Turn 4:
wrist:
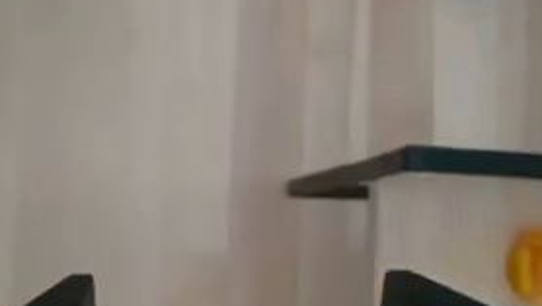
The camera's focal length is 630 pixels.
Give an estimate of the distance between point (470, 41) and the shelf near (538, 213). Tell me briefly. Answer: My estimate is 0.200 meters.
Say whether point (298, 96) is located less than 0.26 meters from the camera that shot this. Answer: No
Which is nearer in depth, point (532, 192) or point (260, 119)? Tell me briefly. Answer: Pretty sure it's point (532, 192).
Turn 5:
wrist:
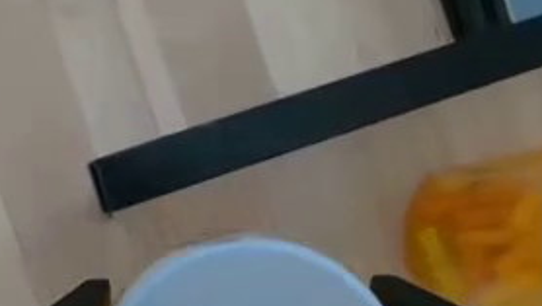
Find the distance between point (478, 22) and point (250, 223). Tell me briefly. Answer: Roughly 0.216 meters.
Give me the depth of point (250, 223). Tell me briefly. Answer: 0.158 meters or so.
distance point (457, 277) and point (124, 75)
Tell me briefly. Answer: Estimated: 0.196 meters.
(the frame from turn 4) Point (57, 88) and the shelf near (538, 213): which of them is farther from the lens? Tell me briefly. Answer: The farther one is point (57, 88).
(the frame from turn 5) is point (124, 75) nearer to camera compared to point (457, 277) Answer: No
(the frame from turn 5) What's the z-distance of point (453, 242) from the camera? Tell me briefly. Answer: I'd say 0.153 meters.
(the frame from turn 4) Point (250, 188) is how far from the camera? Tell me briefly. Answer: Roughly 0.423 meters.
